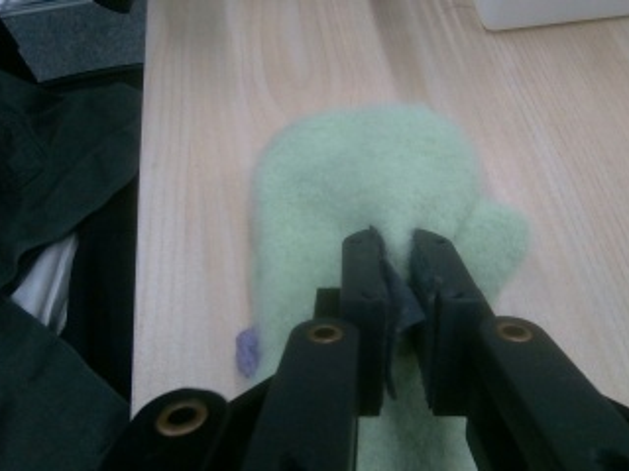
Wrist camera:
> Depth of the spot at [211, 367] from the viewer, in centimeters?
Roughly 12.7 centimeters
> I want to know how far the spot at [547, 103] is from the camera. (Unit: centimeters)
Roughly 15.3 centimeters
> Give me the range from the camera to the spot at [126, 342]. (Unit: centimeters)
Roughly 22.1 centimeters
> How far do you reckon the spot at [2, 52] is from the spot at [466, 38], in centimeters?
Roughly 43.4 centimeters
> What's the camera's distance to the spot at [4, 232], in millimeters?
Roughly 245 millimeters
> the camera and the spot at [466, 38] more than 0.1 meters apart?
Yes
